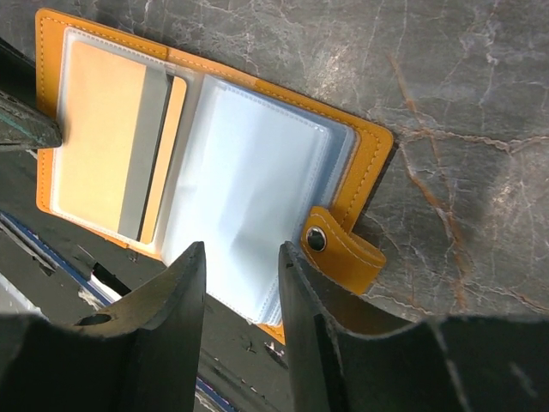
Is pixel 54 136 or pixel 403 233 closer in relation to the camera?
pixel 403 233

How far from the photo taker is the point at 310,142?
0.137 metres

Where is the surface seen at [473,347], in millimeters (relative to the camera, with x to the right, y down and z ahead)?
(17, 12, 33)

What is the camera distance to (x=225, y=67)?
15.4cm

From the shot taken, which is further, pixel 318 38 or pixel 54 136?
pixel 54 136

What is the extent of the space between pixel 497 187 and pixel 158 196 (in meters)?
0.137

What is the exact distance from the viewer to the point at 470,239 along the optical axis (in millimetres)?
132

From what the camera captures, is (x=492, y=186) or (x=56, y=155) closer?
(x=492, y=186)

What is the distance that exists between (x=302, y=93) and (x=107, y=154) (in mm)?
94

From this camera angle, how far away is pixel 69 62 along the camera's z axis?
15.5 centimetres

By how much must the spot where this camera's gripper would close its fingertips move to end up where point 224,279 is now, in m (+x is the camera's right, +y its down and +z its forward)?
(-0.010, 0.017, 0.024)

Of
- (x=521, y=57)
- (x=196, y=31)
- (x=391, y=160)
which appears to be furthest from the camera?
(x=196, y=31)

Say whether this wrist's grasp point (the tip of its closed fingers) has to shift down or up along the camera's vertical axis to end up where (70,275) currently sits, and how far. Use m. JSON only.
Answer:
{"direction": "down", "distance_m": 0.029}

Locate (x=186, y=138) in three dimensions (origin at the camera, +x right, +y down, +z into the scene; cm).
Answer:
(-3.9, -3.0, 16.0)

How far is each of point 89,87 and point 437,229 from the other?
0.154 metres

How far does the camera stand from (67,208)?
0.598 feet

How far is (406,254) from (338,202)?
0.032 m

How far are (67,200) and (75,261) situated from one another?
7.1 cm

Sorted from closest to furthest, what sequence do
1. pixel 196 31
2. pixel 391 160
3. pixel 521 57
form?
pixel 521 57, pixel 391 160, pixel 196 31

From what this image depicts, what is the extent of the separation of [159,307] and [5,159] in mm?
238

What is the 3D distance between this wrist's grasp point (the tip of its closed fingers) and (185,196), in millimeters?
43

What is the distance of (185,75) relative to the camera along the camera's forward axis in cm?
15.3

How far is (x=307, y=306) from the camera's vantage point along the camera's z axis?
3.32 inches

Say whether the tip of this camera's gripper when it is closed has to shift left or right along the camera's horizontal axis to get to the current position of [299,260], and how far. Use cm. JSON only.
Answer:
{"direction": "right", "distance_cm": 2.1}

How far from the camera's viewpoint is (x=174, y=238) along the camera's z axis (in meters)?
0.182

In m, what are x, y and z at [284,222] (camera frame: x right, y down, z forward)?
(0.004, 0.007, 0.150)

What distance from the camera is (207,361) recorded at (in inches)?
7.91
